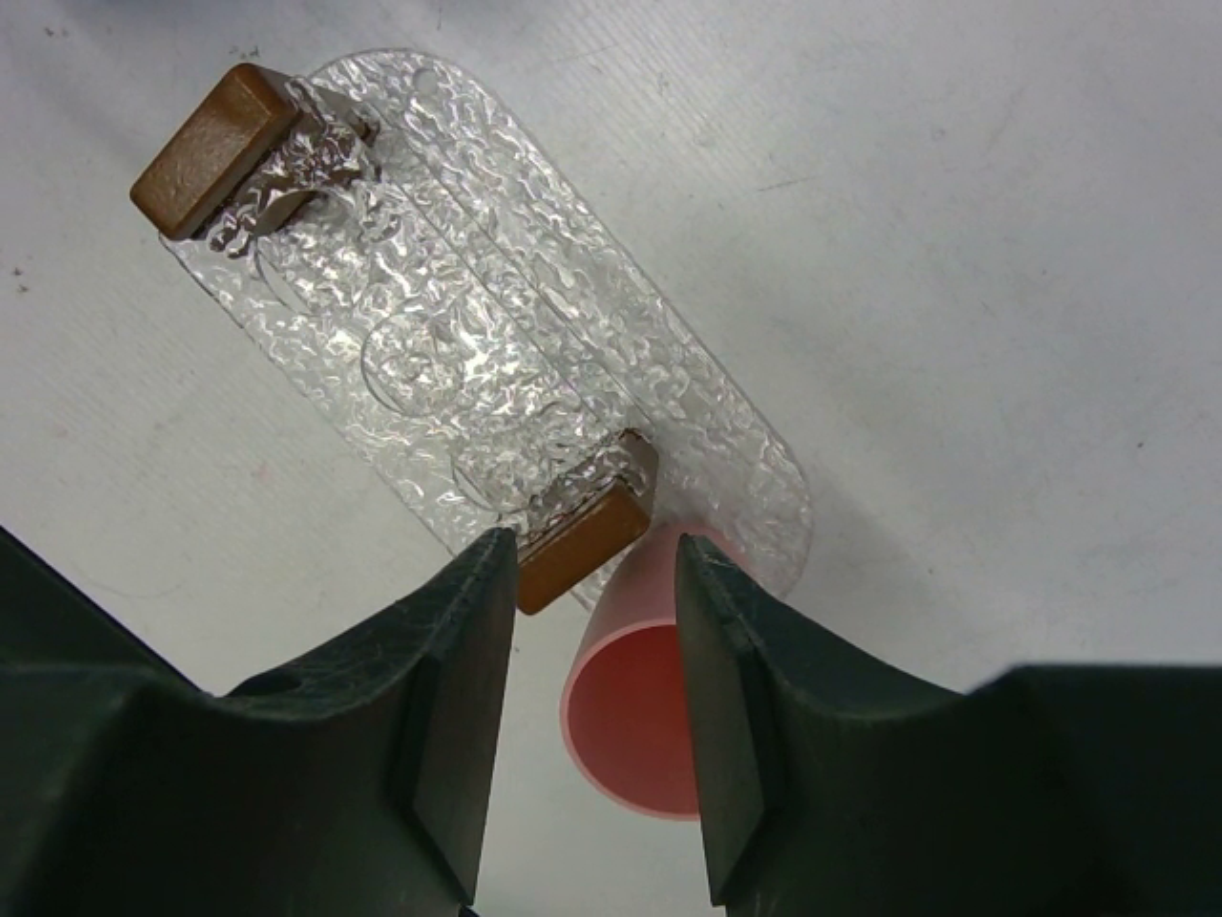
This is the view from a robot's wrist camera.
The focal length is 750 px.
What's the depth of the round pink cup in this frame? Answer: around 27.2 centimetres
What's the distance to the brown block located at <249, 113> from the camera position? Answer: around 22.2 centimetres
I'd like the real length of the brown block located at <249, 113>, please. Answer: around 6.1 centimetres
